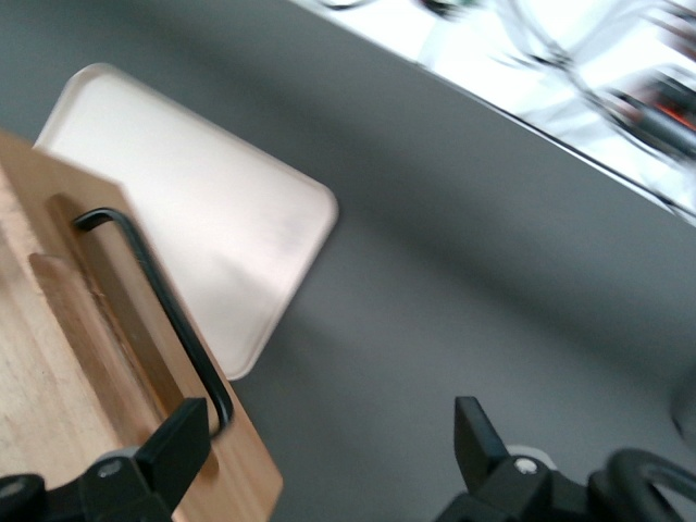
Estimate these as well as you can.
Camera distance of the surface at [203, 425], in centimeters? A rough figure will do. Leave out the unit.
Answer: 14
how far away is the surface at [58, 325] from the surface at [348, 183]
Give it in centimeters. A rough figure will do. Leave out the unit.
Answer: 40
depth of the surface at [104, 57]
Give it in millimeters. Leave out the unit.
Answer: 548
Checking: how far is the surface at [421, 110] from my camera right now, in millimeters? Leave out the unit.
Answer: 532
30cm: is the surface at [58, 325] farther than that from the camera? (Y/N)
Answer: N.
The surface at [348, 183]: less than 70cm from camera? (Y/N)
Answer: Y.
